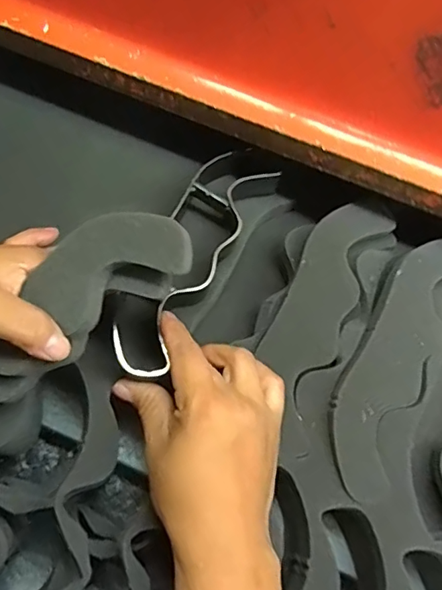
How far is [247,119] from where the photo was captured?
1.198 ft

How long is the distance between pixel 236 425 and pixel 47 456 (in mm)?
199

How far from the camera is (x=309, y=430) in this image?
1.182ft

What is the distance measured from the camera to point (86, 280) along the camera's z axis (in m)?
0.293

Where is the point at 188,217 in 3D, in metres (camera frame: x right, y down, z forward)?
(-0.027, -0.064, 0.414)

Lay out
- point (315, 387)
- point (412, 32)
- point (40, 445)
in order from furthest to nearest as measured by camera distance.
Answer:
point (40, 445)
point (315, 387)
point (412, 32)

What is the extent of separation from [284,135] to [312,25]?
79 millimetres

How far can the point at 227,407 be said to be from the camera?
302 millimetres

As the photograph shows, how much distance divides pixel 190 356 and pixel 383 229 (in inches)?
7.56

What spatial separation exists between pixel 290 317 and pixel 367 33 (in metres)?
0.198

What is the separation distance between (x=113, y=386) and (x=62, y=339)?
6.6cm

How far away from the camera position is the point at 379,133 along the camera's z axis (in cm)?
35.9

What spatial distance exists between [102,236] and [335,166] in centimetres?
18.4

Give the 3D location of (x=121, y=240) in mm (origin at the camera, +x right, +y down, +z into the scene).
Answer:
(-56, -31, 286)

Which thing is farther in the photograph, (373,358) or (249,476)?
(373,358)

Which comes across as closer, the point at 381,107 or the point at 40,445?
the point at 381,107

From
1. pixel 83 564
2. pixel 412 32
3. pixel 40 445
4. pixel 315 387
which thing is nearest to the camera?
pixel 412 32

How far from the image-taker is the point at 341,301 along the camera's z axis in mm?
391

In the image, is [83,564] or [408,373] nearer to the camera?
[83,564]

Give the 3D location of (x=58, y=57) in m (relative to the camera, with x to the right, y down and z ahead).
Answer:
(-0.128, -0.187, 0.377)

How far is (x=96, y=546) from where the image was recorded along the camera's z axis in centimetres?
33.9

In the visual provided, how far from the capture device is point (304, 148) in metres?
0.369

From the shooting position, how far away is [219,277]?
1.299 ft
